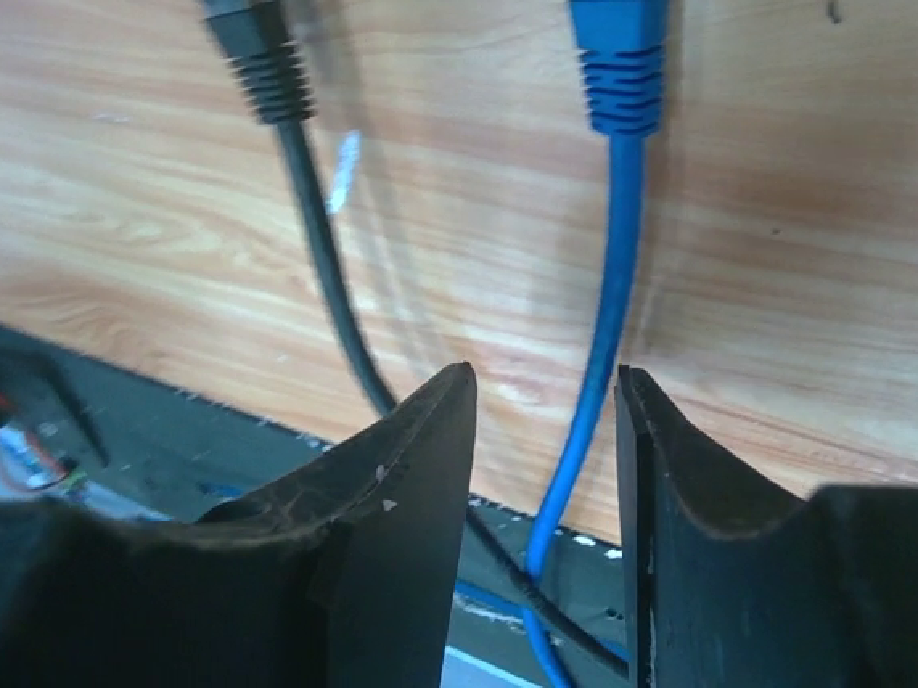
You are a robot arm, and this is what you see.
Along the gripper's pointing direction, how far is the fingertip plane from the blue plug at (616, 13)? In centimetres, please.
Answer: 1.6 centimeters
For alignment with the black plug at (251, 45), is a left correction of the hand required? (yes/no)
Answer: yes
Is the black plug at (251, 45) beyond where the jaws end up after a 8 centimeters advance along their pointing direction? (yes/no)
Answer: no
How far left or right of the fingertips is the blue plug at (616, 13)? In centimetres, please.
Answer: 1.4 centimeters right
